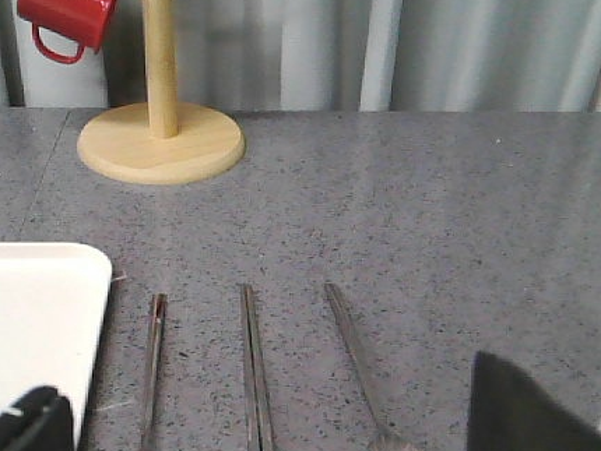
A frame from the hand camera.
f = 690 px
**Question:** What's the depth of the spot at pixel (590,175) in this frame?
**Answer:** 62.9 centimeters

**Question:** What's the depth of the spot at pixel (171,221) in this frame?
**Answer:** 52.2 centimeters

**Question:** What's the depth of the spot at pixel (283,154) in this frame?
**Answer:** 62.7 centimeters

**Question:** What's the depth of the spot at pixel (249,138) in this frame?
**Answer:** 64.7 centimeters

**Question:** What's the depth of the spot at pixel (16,173) in this frame?
**Answer:** 56.5 centimeters

**Question:** What's the depth of the spot at pixel (582,353) in this frame?
**Answer:** 43.1 centimeters

**Question:** Along the viewing direction, how far away is the spot at pixel (471,285)?
**Answer:** 48.0 centimeters

